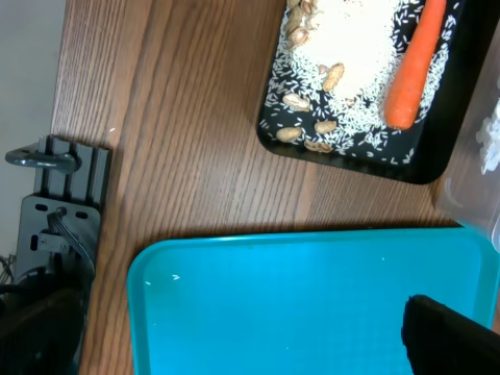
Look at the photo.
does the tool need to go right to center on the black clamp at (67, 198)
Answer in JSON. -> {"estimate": false}
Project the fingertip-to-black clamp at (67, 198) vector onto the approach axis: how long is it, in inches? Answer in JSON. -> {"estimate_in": 7.9}
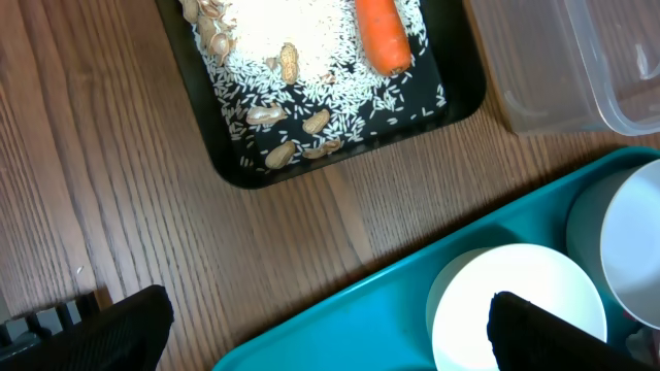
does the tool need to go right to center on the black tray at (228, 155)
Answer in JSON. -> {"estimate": false}
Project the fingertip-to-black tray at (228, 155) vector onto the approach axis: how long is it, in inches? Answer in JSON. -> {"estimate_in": 6.0}
